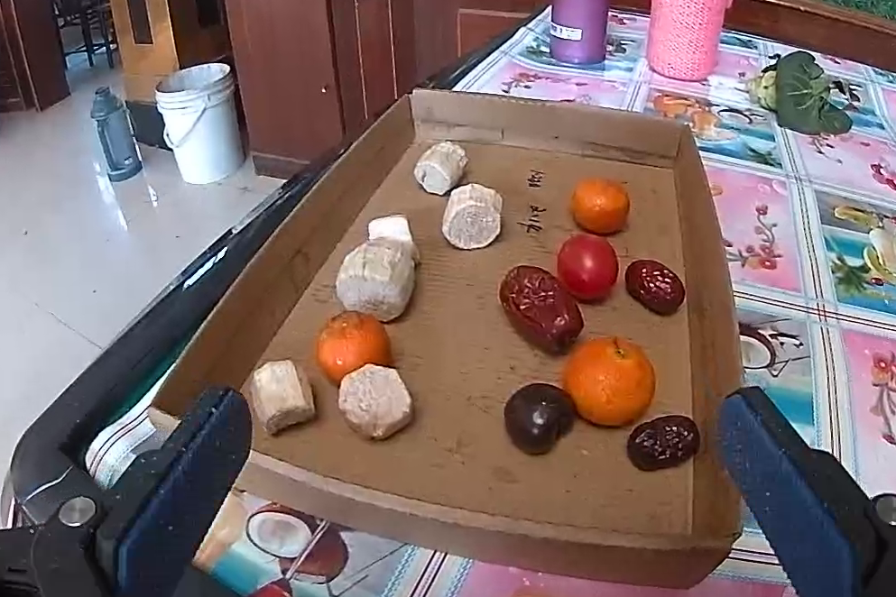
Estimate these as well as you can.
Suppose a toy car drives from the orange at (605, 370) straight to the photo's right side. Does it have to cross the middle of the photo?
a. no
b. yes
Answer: a.
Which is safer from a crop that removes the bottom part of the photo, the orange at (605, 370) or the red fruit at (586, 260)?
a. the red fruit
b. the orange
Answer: a.
